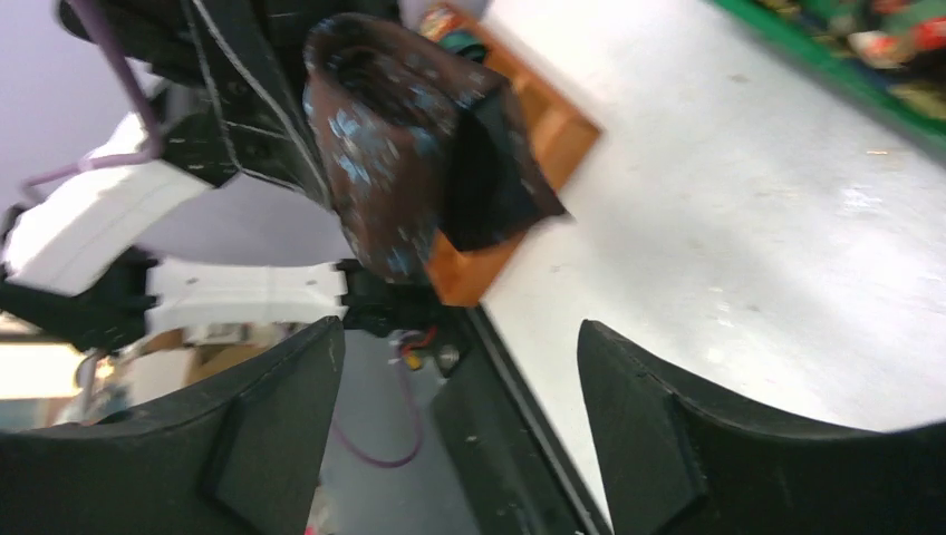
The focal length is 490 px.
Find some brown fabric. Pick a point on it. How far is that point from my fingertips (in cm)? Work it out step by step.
Where the fingertips would meet: at (459, 326), depth ≈ 14.9 cm
Brown fabric: at (415, 114), depth ≈ 16.4 cm
Forward = object depth - fingertip depth = 16.4 - 14.9 = 1.5 cm
Right of the fingertips ≈ -1.5 cm
Down from the fingertips ≈ -7.0 cm
Straight-line distance = √(forward² + right² + down²) = √(1.5² + (-1.5)² + (-7.0)²) = 7.3 cm
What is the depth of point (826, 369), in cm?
32.0
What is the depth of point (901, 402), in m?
0.289
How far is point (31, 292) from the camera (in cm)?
38.8
